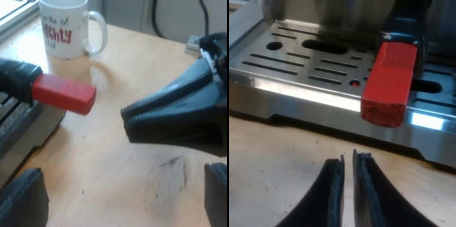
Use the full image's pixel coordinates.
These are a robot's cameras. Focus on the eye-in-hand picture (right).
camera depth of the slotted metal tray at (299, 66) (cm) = 31.5
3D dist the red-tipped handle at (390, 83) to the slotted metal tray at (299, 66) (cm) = 19.2
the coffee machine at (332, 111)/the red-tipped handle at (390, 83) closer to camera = red-tipped handle
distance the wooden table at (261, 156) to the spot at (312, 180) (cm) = 6.2
